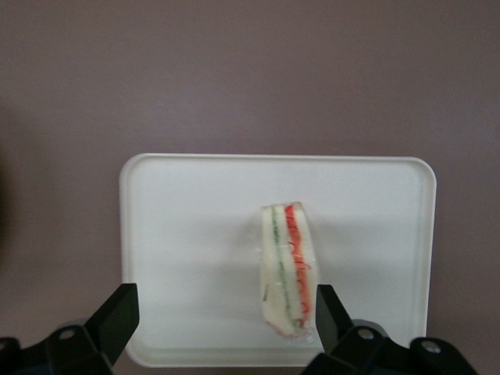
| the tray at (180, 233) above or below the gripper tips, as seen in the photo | Above. |
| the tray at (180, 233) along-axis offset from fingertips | 8.1 in. |
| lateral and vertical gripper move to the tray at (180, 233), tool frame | Left 2.9 in, then down 1.3 in. |
